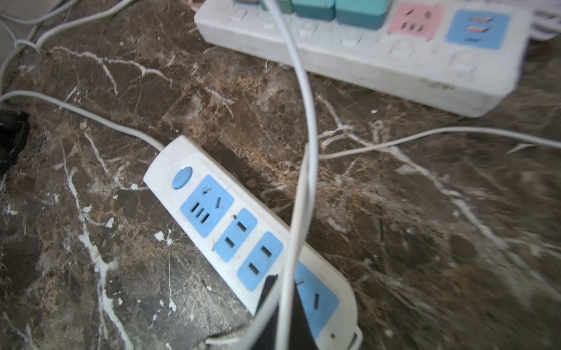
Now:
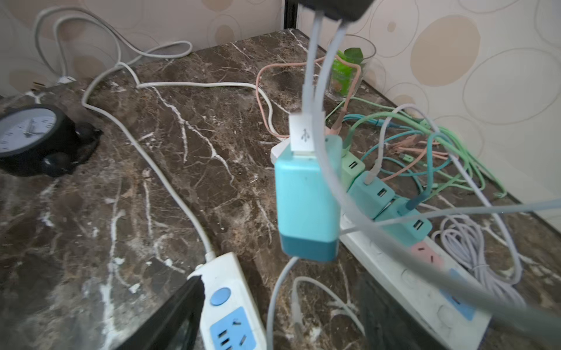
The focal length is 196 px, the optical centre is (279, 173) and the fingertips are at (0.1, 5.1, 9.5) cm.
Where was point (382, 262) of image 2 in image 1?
[362, 50]
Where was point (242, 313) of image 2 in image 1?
[210, 179]
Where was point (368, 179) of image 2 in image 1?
out of view
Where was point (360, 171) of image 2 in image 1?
out of view
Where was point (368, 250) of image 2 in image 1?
[341, 49]
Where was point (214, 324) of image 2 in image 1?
[183, 203]
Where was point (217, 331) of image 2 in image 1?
[188, 208]
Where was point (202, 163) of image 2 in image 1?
[135, 86]
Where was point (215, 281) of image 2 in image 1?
[170, 167]
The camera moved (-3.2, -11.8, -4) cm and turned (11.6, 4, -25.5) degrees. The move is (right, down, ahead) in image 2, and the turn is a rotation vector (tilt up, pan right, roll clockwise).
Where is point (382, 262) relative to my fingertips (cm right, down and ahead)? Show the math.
In image 1: (362, 50)
Lens distortion: small, but non-square pixels can throw off triangulation
Depth ≈ 22.0 cm
Right of the camera ≈ 11.6 cm
Down from the camera ≈ 9.2 cm
From the fingertips = (right, down, depth) - fingertips = (11.6, 9.2, 22.0) - (0.1, 5.1, 9.5) = (11.5, 4.1, 12.5) cm
Is that point where the fingertips would close? no
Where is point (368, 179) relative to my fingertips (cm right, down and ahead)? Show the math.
In image 1: out of view, so can't triangulate
Depth ≈ 21.3 cm
Right of the camera = (x - centre x) · depth / focal length = (368 - 279) · 21.3 / 196 = 9.7 cm
Down from the camera = (y - centre y) · depth / focal length = (179 - 173) · 21.3 / 196 = 0.7 cm
From the fingertips = (right, down, depth) - fingertips = (9.7, 0.7, 21.3) - (0.1, 5.1, 9.5) = (9.6, -4.4, 11.8) cm
Is that point where the fingertips would close? no
